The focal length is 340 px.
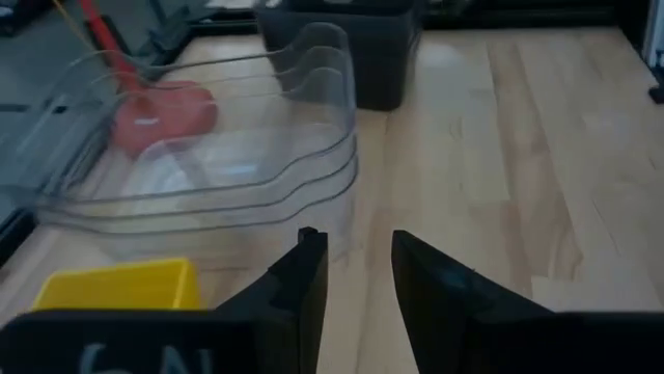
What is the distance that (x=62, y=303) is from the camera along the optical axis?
0.835ft

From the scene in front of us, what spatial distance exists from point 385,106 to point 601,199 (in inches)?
10.07

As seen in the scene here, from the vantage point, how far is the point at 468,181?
361 mm

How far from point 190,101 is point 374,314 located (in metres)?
0.380

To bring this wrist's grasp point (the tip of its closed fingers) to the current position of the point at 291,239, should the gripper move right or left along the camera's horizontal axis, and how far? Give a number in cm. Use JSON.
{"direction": "left", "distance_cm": 5.4}

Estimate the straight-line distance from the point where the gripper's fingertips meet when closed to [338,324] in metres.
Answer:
0.196

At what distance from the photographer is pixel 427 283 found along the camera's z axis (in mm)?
77

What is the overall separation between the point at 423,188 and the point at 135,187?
34.4 centimetres

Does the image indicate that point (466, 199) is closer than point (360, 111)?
Yes

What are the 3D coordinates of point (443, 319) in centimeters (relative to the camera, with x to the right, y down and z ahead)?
(2.3, 2.7, 7.0)

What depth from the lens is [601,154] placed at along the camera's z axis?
0.364m

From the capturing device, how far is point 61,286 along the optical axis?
25.4cm

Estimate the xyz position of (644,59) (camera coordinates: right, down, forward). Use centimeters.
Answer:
(42.7, -17.9, 45.8)

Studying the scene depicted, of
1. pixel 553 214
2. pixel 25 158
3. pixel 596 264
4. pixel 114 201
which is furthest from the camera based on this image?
pixel 25 158

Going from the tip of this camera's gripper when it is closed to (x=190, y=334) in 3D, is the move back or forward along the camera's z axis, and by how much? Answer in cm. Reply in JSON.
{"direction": "back", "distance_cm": 7.6}

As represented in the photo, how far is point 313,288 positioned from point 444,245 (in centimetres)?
26.8

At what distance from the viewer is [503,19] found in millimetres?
542

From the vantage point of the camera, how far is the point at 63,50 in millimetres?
2587

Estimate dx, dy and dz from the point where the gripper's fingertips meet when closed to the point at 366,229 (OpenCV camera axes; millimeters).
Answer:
(22, 20, 228)

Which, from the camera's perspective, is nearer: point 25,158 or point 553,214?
point 553,214

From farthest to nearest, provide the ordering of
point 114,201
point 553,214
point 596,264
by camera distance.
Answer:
point 114,201 > point 553,214 > point 596,264

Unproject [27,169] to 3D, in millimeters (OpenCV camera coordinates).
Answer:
(-391, -26, 423)

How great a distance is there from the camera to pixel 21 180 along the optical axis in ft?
1.357

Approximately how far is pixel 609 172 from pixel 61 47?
138.15 inches

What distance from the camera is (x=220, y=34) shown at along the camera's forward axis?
0.642 meters

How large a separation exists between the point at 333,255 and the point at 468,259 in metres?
0.124

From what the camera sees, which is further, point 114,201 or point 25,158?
point 25,158
